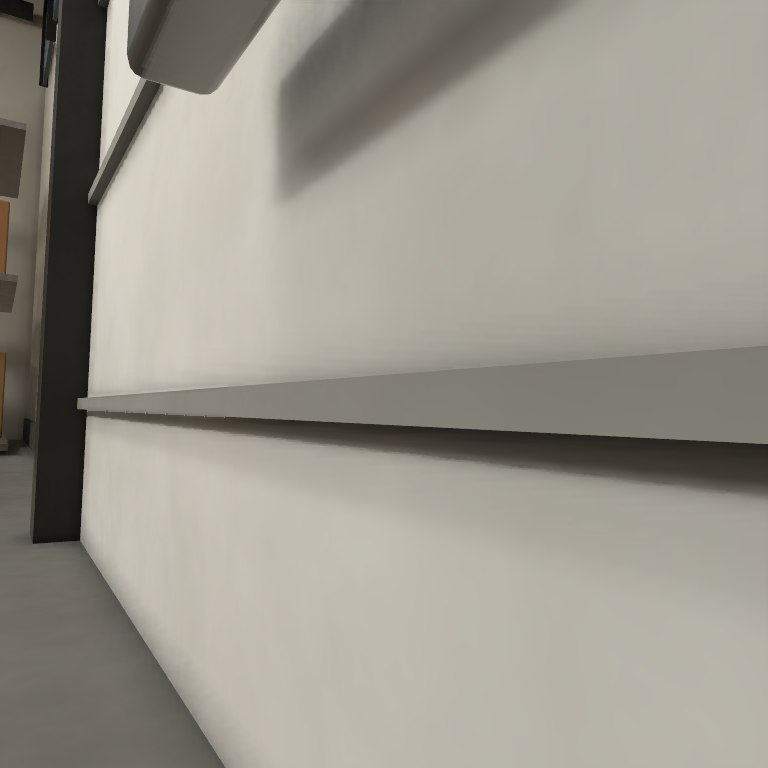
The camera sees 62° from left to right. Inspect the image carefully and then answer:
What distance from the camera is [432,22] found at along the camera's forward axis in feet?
0.802

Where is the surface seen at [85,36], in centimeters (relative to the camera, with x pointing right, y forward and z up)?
(-51.2, 110.0, 59.6)

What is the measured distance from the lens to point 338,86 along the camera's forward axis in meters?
0.312

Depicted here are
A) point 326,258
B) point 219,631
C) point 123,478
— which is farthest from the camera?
point 123,478

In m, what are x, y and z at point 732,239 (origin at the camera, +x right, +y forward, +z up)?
(0.076, 0.140, 0.032)

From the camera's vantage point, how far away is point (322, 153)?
0.324m

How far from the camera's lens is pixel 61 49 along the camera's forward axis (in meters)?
1.080

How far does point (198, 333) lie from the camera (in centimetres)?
50.7

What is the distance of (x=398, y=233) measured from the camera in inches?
10.16

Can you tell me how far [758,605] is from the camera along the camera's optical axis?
131 mm

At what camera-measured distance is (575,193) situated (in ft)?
0.587

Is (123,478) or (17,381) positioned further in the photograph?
(17,381)

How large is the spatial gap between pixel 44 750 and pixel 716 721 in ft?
1.431

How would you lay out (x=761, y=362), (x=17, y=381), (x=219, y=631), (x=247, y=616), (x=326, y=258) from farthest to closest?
(x=17, y=381) → (x=219, y=631) → (x=247, y=616) → (x=326, y=258) → (x=761, y=362)

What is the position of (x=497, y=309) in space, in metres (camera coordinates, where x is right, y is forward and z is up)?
(0.036, 0.204, 0.024)

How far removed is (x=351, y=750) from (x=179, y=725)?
0.798 feet

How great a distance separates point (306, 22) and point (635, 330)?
28.5 centimetres

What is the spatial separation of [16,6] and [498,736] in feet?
17.380

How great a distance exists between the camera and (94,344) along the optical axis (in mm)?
1043

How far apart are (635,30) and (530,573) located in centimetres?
14.9

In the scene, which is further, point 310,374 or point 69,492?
point 69,492

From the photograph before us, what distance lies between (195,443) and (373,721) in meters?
0.295

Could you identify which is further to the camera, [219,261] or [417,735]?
[219,261]
